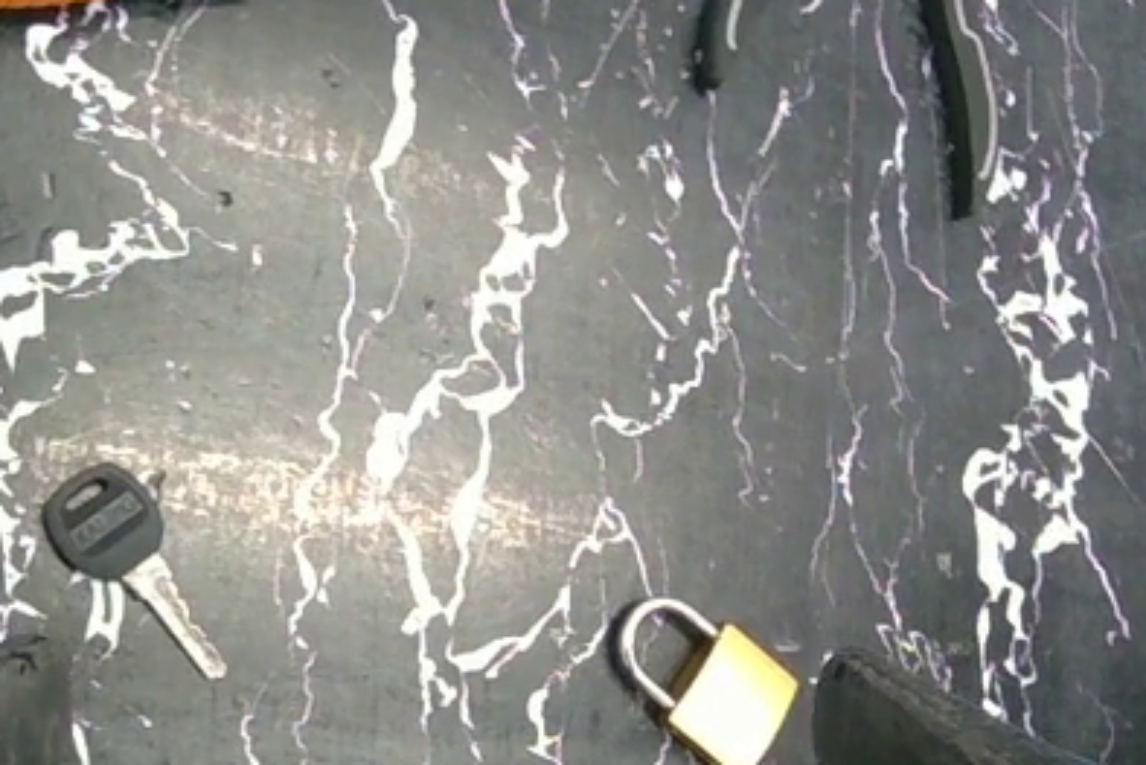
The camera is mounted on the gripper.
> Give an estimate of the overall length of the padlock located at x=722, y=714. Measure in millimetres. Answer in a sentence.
It measures roughly 55 mm.
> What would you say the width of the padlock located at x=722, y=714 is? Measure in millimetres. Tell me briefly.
Somewhere near 36 mm.
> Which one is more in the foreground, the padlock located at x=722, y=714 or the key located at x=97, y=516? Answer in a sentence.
The key is closer to the camera.
